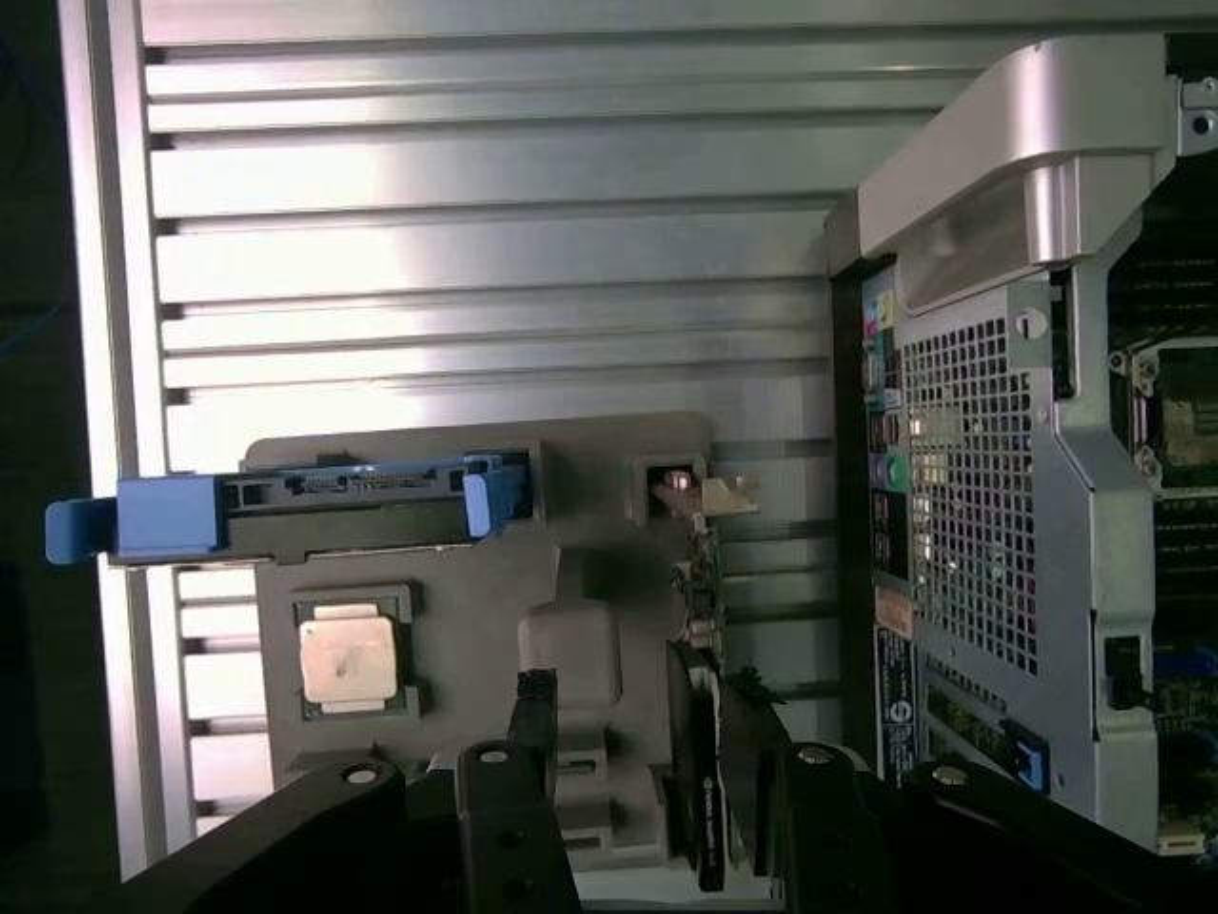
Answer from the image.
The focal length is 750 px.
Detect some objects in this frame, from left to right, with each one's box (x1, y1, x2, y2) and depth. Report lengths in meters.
- silver computer case: [826, 34, 1218, 847], 0.242 m
- CPU processor: [1113, 337, 1218, 495], 0.346 m

